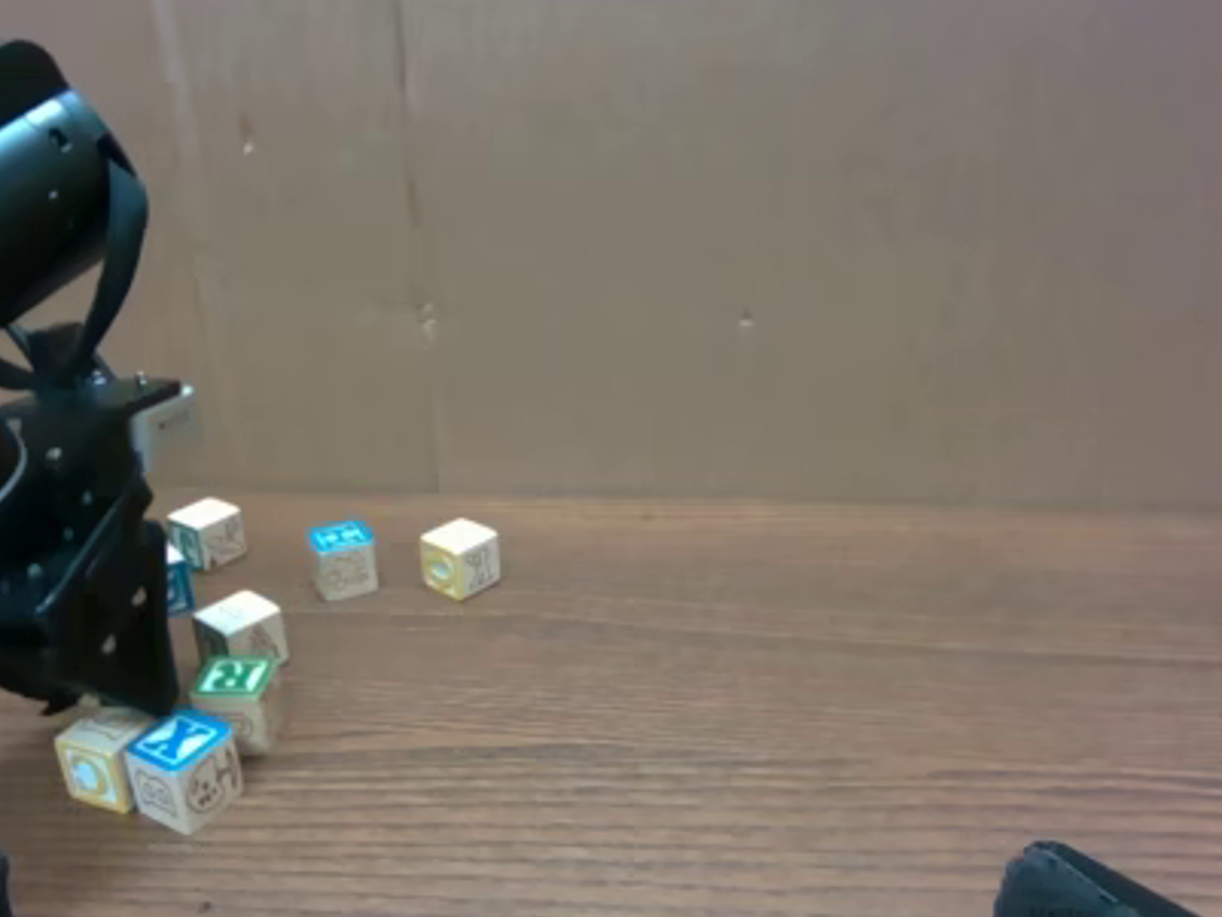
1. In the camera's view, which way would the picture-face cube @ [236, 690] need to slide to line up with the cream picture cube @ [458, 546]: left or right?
right
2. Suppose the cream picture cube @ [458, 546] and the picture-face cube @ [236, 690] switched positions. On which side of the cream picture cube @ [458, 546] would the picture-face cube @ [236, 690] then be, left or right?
right
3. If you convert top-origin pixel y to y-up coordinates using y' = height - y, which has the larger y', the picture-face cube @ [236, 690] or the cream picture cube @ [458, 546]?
the cream picture cube
